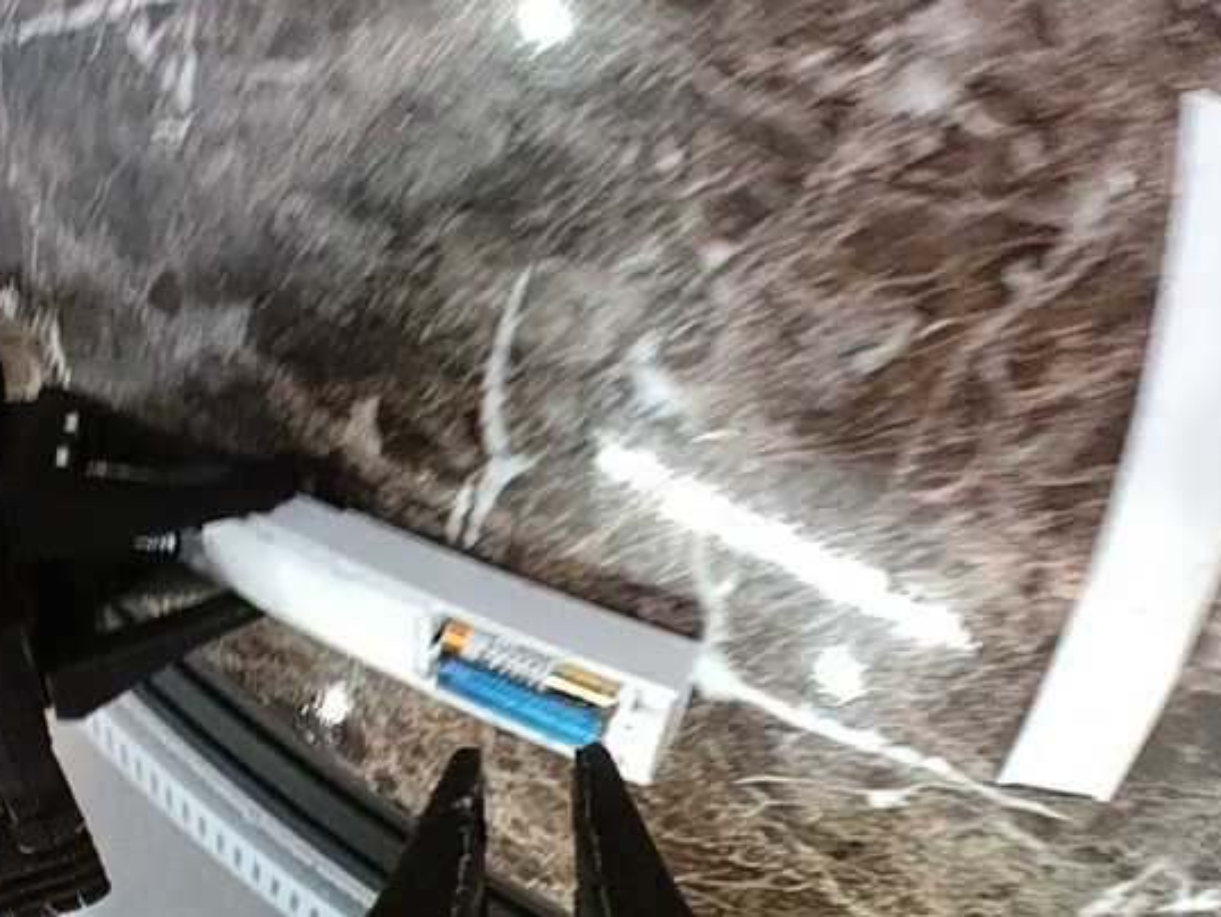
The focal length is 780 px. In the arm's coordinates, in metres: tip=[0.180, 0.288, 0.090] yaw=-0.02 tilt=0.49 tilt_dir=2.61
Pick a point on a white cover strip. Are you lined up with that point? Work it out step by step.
White cover strip: pixel (1190, 470)
Going straight down, the gripper lands at: (686, 547)
Error right in the image ~ 0.106 m
Error up in the image ~ 0.029 m
Image right, in the arm's axes = (cos(yaw), sin(yaw)) = (cos(-0.02), sin(-0.02)) = (1.000, -0.020)
Image up, in the arm's axes = (-sin(yaw), cos(yaw)) = (0.020, 1.000)
Move = error right * image right + error up * image up = 0.106 * (1.000, -0.020) + 0.029 * (0.020, 1.000) = (0.107, 0.027) m
New position = tip + move = (0.180, 0.288) + (0.107, 0.027) = (0.287, 0.315) m
Length of the move = sqrt(0.107**2 + 0.027**2) = 0.110 m
Lined up (within 0.02 m)? 0.110 >= 0.02, so no
